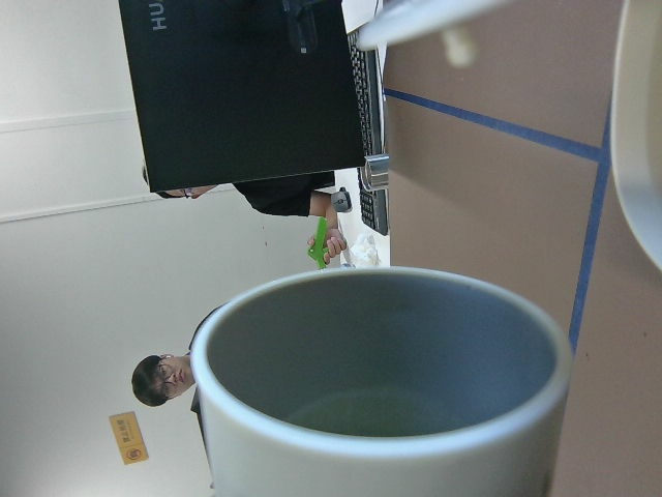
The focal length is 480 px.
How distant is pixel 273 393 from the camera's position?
0.143 meters

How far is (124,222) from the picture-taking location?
251.9cm

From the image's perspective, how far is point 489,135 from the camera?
0.462 meters

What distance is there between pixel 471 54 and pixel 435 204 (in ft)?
0.616

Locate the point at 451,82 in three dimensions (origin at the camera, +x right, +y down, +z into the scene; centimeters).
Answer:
(12.7, -17.6, 51.2)

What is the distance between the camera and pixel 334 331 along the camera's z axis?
15.3 cm

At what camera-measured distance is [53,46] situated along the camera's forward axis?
7.234ft

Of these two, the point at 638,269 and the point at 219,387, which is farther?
the point at 638,269

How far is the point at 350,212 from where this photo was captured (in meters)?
1.359

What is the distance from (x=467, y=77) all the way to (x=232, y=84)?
0.349 metres

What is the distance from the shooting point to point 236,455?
4.07 inches

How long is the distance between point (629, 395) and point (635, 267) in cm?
9.8

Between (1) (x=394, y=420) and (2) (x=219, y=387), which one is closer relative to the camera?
(2) (x=219, y=387)

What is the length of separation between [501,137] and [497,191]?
52 mm

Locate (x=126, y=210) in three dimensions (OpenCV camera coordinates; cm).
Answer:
(-107.6, -18.9, 250.4)

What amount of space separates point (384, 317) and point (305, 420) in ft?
0.136

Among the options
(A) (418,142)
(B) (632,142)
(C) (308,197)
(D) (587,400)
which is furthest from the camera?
(C) (308,197)

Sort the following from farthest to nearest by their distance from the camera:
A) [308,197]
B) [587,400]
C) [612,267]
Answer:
1. [308,197]
2. [587,400]
3. [612,267]

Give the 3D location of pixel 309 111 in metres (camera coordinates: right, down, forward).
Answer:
(-0.034, -0.202, 0.713)

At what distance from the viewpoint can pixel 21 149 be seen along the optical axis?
230.2 cm

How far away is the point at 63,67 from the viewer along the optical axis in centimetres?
224.1

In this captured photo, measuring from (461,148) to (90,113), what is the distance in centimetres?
230.1
